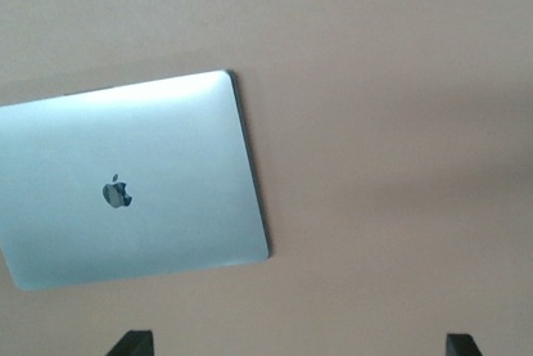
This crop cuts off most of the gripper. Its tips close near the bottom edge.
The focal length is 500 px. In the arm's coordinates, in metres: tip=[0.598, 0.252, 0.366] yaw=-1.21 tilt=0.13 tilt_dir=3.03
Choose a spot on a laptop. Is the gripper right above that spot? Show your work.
Laptop: pixel (118, 181)
Spot straight below the gripper: (344, 138)
Gap right in the image: about -0.243 m
Gap up in the image: about -0.044 m
Image right, in the arm's axes = (cos(yaw), sin(yaw)) = (cos(-1.21), sin(-1.21)) = (0.353, -0.936)
Image up, in the arm's axes = (-sin(yaw), cos(yaw)) = (0.936, 0.353)
Move = gap right * image right + gap up * image up = -0.243 * (0.353, -0.936) + (-0.044) * (0.936, 0.353) = (-0.127, 0.212) m
New position = tip + move = (0.598, 0.252) + (-0.127, 0.212) = (0.471, 0.464) m
Length of the move = sqrt((-0.127)^2 + 0.212^2) = 0.247 m
Lined up (within 0.02 m)? 0.247 >= 0.02, so no
